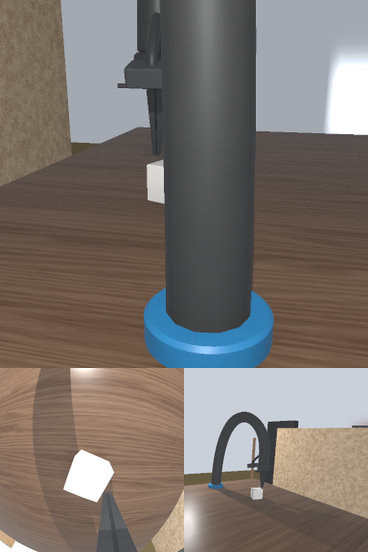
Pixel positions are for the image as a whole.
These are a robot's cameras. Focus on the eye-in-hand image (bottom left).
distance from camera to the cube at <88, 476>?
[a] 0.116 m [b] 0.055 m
[a]
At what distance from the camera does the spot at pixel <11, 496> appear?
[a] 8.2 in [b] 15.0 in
[a]
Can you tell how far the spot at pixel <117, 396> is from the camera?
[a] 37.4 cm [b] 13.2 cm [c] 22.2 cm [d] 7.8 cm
[b]
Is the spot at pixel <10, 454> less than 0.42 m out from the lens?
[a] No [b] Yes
[b]
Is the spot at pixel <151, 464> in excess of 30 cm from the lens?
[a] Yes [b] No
[b]
